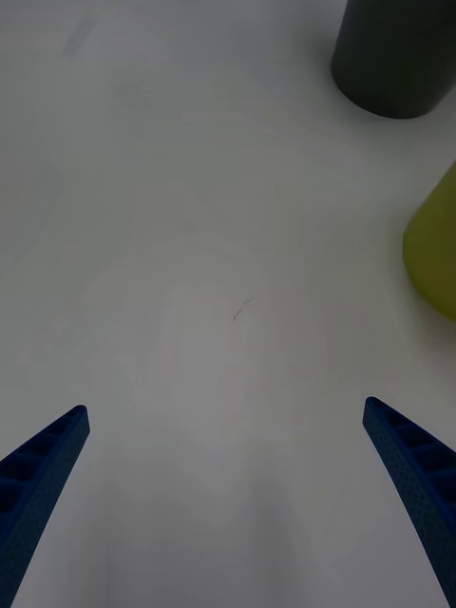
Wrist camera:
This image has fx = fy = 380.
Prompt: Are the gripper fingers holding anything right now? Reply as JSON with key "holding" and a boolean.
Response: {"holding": false}

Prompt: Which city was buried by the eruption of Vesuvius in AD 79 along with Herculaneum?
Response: Pompeii was buried in the same eruption.

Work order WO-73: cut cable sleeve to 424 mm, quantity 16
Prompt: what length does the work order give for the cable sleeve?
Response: 424 mm

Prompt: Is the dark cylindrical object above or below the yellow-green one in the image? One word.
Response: Above

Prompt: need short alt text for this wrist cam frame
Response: Open blue gripper over a pale surface

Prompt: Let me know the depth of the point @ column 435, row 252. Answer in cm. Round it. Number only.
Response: 35

